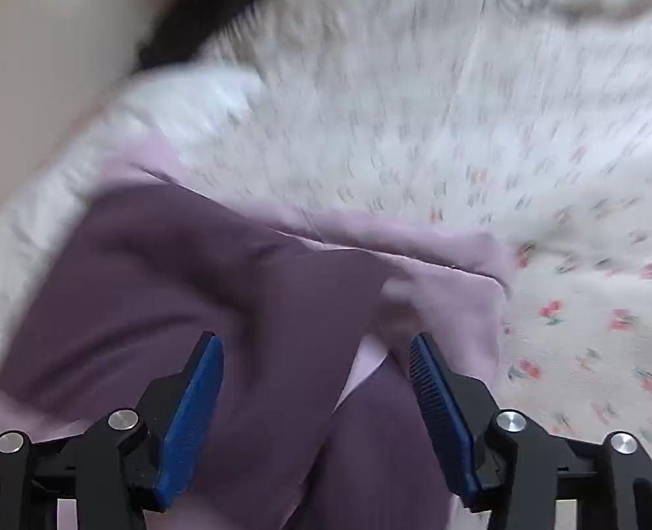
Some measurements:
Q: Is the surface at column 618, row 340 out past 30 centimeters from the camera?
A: no
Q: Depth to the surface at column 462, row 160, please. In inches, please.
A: Estimated at 11 inches.
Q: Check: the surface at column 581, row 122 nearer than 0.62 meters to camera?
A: yes
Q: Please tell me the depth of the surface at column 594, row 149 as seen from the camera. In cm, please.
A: It's about 23 centimeters away.
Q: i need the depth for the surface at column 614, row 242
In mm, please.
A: 193 millimeters from the camera.
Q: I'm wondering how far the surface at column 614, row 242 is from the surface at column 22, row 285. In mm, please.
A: Approximately 512 millimeters.
